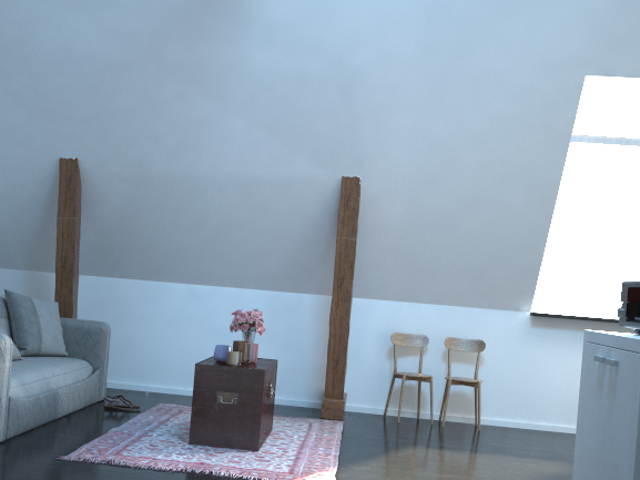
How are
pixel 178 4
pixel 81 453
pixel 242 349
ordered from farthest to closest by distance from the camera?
1. pixel 178 4
2. pixel 242 349
3. pixel 81 453

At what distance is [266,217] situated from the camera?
309 inches

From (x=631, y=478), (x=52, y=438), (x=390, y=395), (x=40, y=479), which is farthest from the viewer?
(x=390, y=395)

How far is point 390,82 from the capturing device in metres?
7.03

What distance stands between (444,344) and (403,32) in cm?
271

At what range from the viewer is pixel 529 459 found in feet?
21.4

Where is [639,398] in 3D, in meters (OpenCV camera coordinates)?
(1.03, 0.52, 3.29)

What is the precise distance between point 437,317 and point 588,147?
686 centimetres

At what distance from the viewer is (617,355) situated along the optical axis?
11.9 ft

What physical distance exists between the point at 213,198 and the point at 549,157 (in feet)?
8.34

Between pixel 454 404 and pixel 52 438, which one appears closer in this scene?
pixel 52 438

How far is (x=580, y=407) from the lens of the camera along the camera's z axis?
4.10 m

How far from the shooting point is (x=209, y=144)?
746cm

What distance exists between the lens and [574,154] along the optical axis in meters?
14.2

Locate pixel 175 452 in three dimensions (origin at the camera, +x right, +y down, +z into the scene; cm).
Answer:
(-82, 121, 550)

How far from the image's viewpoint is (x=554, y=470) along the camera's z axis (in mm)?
6180

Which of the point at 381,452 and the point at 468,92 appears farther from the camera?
the point at 468,92

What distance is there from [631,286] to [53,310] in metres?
4.55

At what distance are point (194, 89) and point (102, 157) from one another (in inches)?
39.5

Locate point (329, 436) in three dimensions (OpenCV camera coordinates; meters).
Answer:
(0.07, 1.34, 6.69)

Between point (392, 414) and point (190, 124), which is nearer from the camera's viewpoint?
point (190, 124)

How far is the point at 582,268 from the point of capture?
24287 millimetres

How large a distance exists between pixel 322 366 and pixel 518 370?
1.60 m
